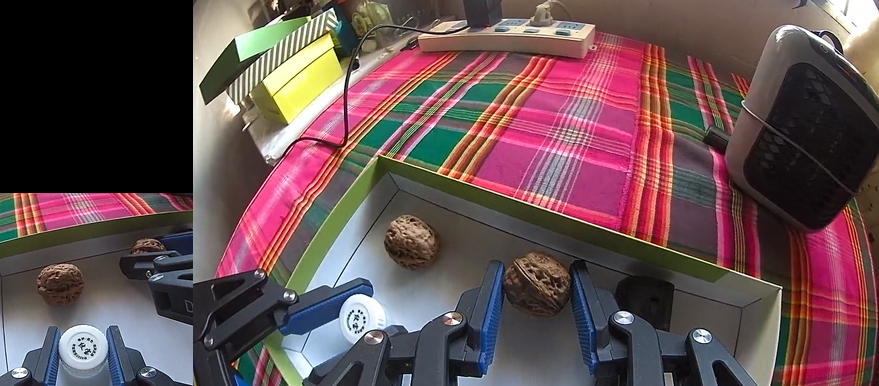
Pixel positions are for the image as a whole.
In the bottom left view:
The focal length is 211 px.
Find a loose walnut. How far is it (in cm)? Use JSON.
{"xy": [60, 284], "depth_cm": 13.4}
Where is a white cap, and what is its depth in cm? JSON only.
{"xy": [82, 347], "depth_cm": 10.7}
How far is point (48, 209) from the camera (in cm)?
23.8
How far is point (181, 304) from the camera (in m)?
0.070
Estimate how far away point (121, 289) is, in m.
0.157
